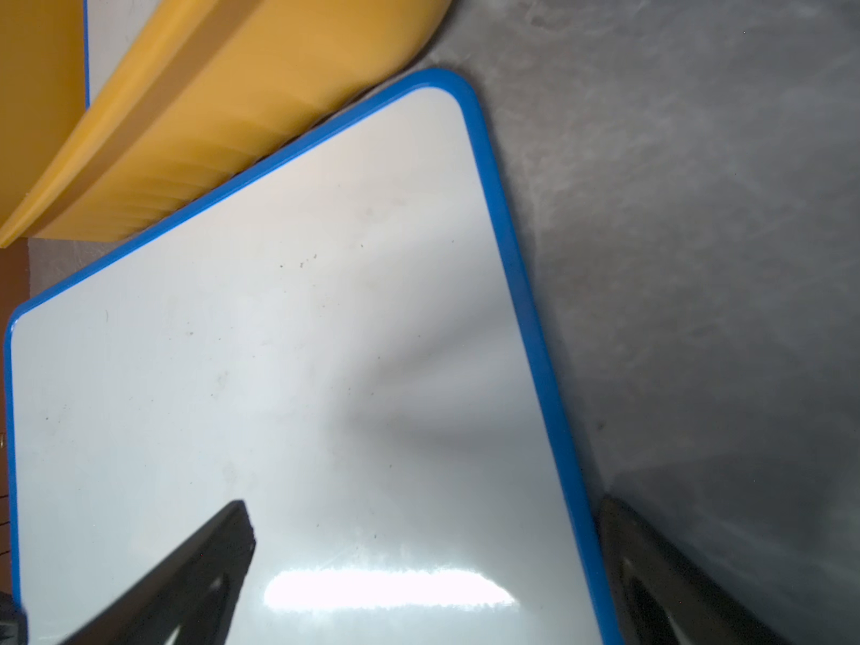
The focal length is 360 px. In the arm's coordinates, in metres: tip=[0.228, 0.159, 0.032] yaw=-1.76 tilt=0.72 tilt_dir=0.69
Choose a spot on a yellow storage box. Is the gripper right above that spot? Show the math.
Yellow storage box: pixel (230, 72)
Going straight down, the gripper lands at: (473, 484)
Gap right in the picture ≈ -0.058 m
Gap up in the picture ≈ 0.118 m
Picture right, in the arm's axes = (cos(yaw), sin(yaw)) = (cos(-1.76), sin(-1.76)) = (-0.188, -0.982)
Picture up, in the arm's axes = (-sin(yaw), cos(yaw)) = (0.982, -0.188)
Move = gap right * picture right + gap up * picture up = -0.058 * (-0.188, -0.982) + 0.118 * (0.982, -0.188) = (0.127, 0.035) m
Target = tip + move = (0.228, 0.159) + (0.127, 0.035) = (0.355, 0.194) m
Length of the move = sqrt(0.127^2 + 0.035^2) = 0.132 m
Lined up (within 0.02 m)? 0.132 >= 0.02, so no
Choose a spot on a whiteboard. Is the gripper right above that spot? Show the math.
Whiteboard: pixel (294, 357)
Going straight down, the gripper lands at: (473, 484)
Gap right in the picture ≈ -0.070 m
Gap up in the picture ≈ 0.035 m
Picture right, in the arm's axes = (cos(yaw), sin(yaw)) = (cos(-1.76), sin(-1.76)) = (-0.188, -0.982)
Picture up, in the arm's axes = (-sin(yaw), cos(yaw)) = (0.982, -0.188)
Move = gap right * picture right + gap up * picture up = -0.070 * (-0.188, -0.982) + 0.035 * (0.982, -0.188) = (0.048, 0.062) m
Target = tip + move = (0.228, 0.159) + (0.048, 0.062) = (0.276, 0.221) m
Length of the move = sqrt(0.048^2 + 0.062^2) = 0.078 m
Lined up (within 0.02 m)? 0.078 >= 0.02, so no
